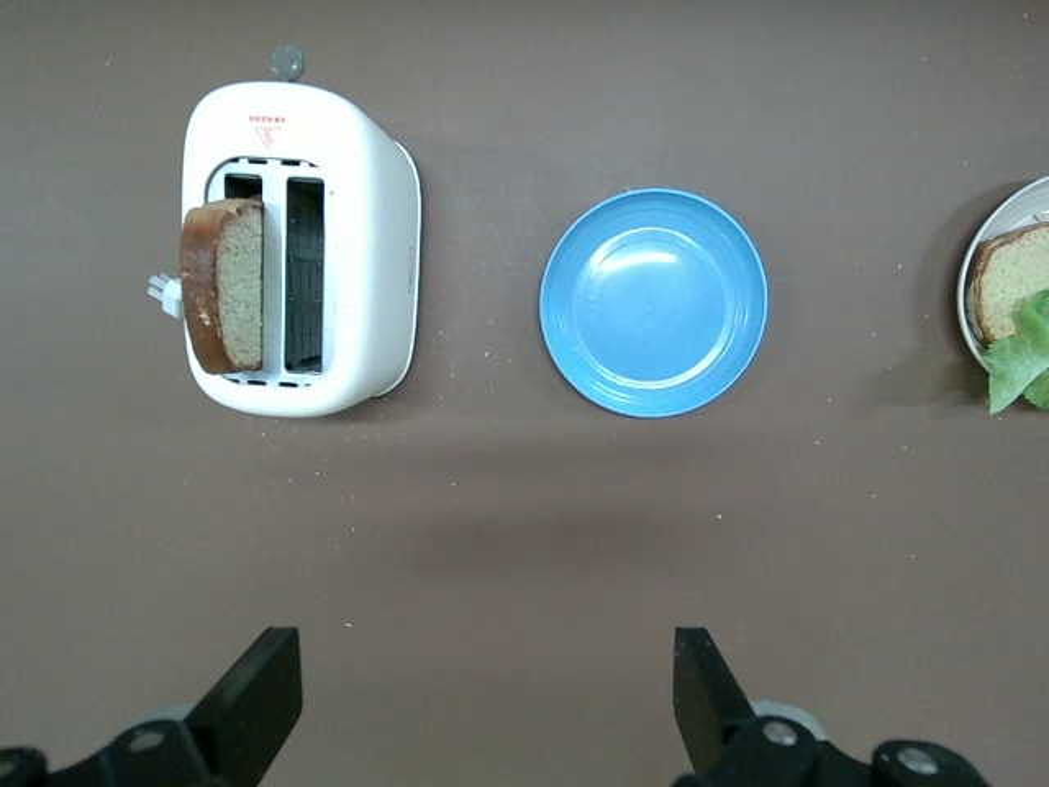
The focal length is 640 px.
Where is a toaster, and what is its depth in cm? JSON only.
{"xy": [336, 184], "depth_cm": 41.5}
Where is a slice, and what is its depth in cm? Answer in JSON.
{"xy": [220, 250], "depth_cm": 35.9}
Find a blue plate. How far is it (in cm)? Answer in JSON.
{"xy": [653, 295], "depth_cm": 57.2}
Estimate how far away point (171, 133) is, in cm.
56.5
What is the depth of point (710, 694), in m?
0.119
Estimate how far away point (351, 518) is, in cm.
61.7
